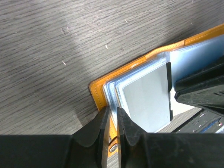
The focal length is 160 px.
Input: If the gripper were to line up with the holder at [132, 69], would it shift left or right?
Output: right
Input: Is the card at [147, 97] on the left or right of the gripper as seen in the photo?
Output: right
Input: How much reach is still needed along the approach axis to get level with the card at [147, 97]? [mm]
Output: 13
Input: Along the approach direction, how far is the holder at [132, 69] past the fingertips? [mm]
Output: 24
